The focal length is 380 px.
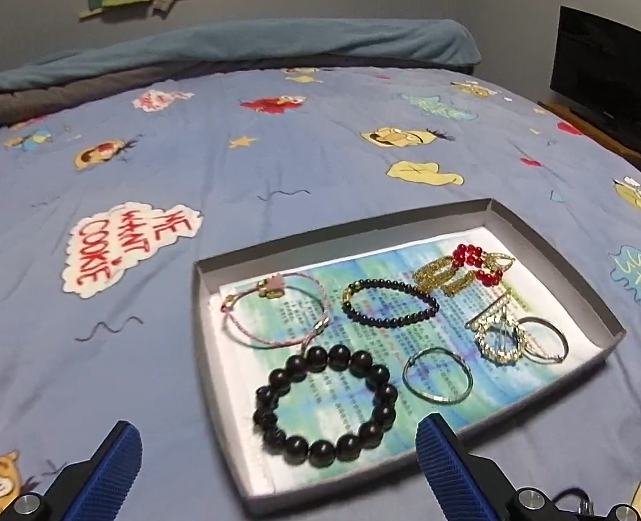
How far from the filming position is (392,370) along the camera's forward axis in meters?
0.242

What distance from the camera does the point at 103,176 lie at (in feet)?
1.578

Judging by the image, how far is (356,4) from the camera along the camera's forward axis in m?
1.968

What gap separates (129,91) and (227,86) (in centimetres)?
28.6

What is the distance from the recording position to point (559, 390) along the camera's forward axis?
0.216 metres

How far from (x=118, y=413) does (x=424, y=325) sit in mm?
226

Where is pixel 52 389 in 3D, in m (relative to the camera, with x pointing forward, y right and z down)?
(0.215, -0.195, 0.088)

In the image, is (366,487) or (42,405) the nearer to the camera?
(366,487)

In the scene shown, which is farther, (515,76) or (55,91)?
(515,76)

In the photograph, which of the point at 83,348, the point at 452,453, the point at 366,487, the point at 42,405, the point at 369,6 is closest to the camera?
the point at 452,453

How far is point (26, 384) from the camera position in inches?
8.42

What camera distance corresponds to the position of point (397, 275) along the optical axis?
316 mm

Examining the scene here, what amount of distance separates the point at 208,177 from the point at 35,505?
17.56 inches

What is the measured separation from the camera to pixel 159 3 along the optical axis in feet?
5.259

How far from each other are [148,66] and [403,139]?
778mm

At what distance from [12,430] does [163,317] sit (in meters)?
0.150

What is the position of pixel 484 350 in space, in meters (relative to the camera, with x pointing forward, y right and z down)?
(0.253, 0.120, 0.061)

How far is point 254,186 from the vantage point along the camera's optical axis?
1.441 ft

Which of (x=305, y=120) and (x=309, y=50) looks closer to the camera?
(x=305, y=120)

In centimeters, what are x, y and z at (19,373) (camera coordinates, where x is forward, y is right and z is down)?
(22.0, -23.5, 8.0)

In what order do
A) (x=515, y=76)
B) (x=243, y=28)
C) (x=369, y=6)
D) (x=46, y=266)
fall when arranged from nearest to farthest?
1. (x=46, y=266)
2. (x=243, y=28)
3. (x=515, y=76)
4. (x=369, y=6)

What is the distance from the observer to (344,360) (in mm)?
239

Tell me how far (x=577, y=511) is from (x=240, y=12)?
93.44 inches
